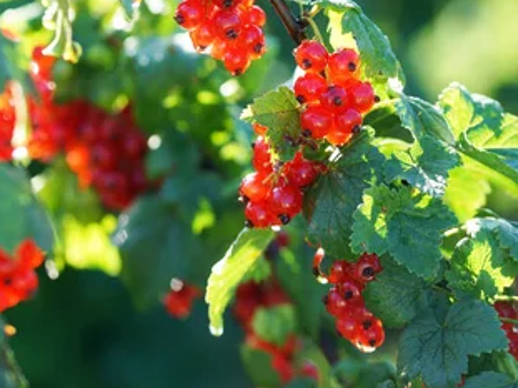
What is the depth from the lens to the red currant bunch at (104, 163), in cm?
107.9
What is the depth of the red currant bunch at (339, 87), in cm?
91.3
